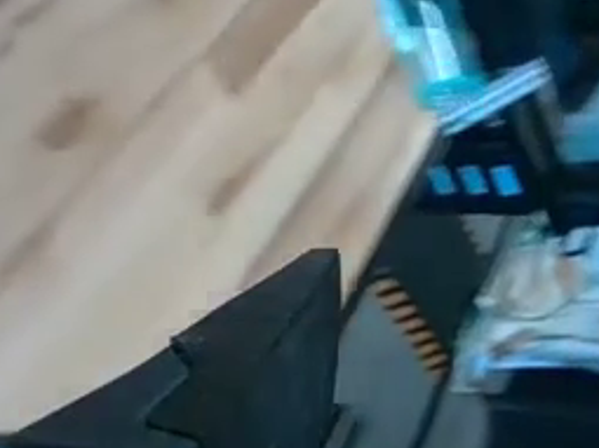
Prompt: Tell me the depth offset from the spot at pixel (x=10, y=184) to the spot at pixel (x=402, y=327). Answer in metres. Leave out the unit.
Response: 1.813

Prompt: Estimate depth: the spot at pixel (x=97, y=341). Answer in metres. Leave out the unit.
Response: 0.442

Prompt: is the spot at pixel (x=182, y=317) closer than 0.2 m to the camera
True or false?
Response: False.

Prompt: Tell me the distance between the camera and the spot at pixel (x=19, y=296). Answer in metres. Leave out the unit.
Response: 0.407

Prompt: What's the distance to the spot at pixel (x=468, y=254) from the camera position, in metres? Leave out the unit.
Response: 2.444

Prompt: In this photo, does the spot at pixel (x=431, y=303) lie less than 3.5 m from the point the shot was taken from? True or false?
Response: True.

